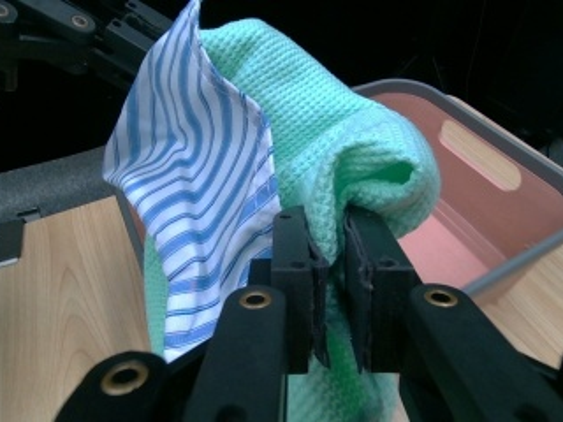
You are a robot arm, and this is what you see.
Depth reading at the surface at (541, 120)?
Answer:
About 1.355 m from the camera.
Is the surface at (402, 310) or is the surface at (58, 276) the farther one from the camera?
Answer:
That's the surface at (58, 276).
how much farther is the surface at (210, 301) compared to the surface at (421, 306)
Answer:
About 0.044 m.
